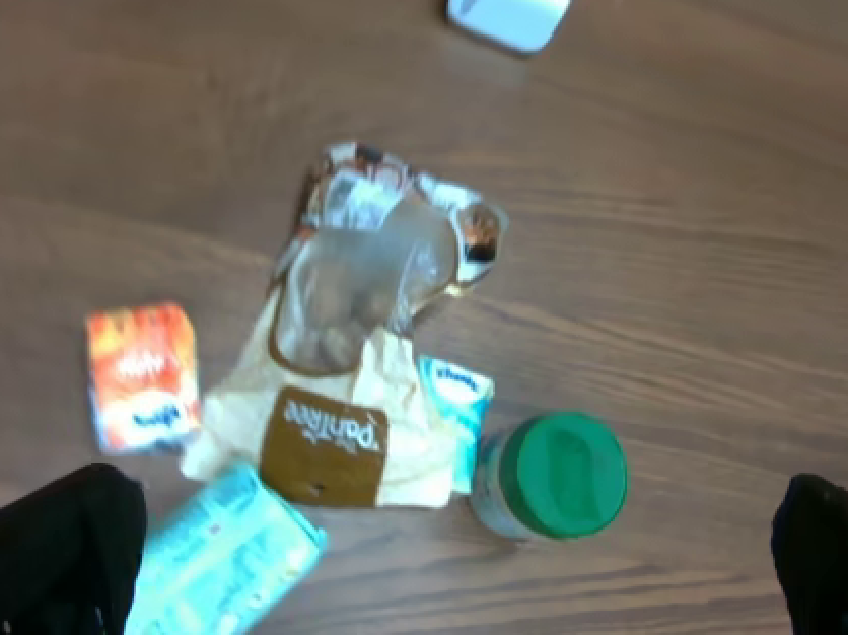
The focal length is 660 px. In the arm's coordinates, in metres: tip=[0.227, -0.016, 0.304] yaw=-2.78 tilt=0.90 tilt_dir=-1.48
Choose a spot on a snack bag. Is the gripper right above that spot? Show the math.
Snack bag: at (145, 390)
Going straight down, the gripper lands at: (269, 533)
Gap right in the picture ≈ -0.073 m
Gap up in the picture ≈ 0.070 m
Picture right, in the arm's axes = (cos(yaw), sin(yaw)) = (cos(-2.78), sin(-2.78)) = (-0.935, -0.354)
Picture up, in the arm's axes = (-sin(yaw), cos(yaw)) = (0.354, -0.935)
Move = gap right × picture right + gap up × picture up = -0.073 × (-0.935, -0.354) + 0.070 × (0.354, -0.935) = (0.093, -0.040) m
Target = tip + move = (0.227, -0.016) + (0.093, -0.040) = (0.320, -0.056) m
Length of the move = √(0.093² + (-0.040)²) = 0.101 m
Lined up (within 0.02 m)? 0.101 ≥ 0.02, so no
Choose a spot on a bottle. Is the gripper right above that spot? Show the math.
Bottle: at (550, 491)
Going straight down, the gripper lands at: (269, 533)
Gap right in the picture ≈ 0.137 m
Gap up in the picture ≈ 0.022 m
Picture right, in the arm's axes = (cos(yaw), sin(yaw)) = (cos(-2.78), sin(-2.78)) = (-0.935, -0.354)
Picture up, in the arm's axes = (-sin(yaw), cos(yaw)) = (0.354, -0.935)
Move = gap right × picture right + gap up × picture up = 0.137 × (-0.935, -0.354) + 0.022 × (0.354, -0.935) = (-0.120, -0.069) m
Target = tip + move = (0.227, -0.016) + (-0.120, -0.069) = (0.107, -0.085) m
Length of the move = √((-0.120)² + (-0.069)²) = 0.138 m
Lined up (within 0.02 m)? 0.138 ≥ 0.02, so no
